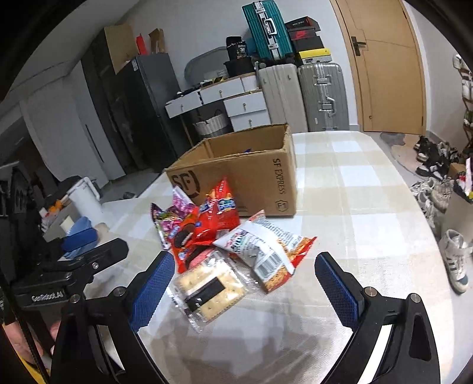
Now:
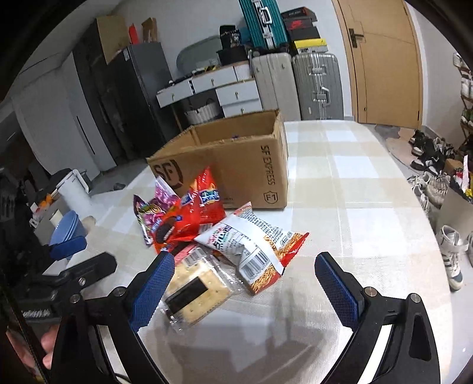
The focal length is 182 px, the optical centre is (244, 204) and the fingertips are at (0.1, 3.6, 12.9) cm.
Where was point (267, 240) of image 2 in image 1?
[280, 243]
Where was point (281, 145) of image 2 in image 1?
[291, 157]
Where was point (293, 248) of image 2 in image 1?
[302, 250]
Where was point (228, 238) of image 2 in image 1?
[245, 241]
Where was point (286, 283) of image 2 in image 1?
[296, 282]
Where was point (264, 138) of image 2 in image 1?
[275, 151]
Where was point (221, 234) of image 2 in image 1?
[238, 238]
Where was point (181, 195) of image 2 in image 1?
[198, 203]
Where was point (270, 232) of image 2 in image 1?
[282, 235]
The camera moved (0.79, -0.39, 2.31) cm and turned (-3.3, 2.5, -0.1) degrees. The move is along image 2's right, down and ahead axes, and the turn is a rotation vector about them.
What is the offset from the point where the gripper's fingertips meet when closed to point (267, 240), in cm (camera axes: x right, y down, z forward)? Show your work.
Match in image 1: (280, 243)
Lens distortion: small
Corrected for the turn = (280, 243) rotated by (3.3, -2.5, 0.1) degrees = (271, 232)
Parallax in y = 232 - 240 = -8 px, too small to triangulate
Estimated depth ≈ 18.0 cm
Right of the camera = (x - centre x) * depth / focal length = (267 - 244) * 18.0 / 182 = 2.3 cm
Down from the camera = (y - centre y) * depth / focal length = (240 - 204) * 18.0 / 182 = 3.6 cm
From the fingertips = (right, down, depth) - fingertips = (2.3, 3.6, 18.0) - (0.1, 3.6, 12.9) = (2.2, 0.0, 5.1) cm
If I closed now, would that point be between the fingertips? no
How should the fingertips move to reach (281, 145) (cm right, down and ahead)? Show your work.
Match in image 1: (291, 157)
Lens distortion: small
Corrected for the turn = (291, 157) rotated by (3.3, -2.5, 0.1) degrees = (283, 146)
Parallax in x = 283 - 281 = 2 px, too small to triangulate
Estimated depth ≈ 24.5 cm
Right of the camera ≈ 5.2 cm
Down from the camera ≈ -8.4 cm
From the fingertips = (right, down, depth) - fingertips = (5.2, -8.4, 24.5) - (0.1, 3.6, 12.9) = (5.1, -12.0, 11.6) cm
If I closed now, would that point be between the fingertips? no
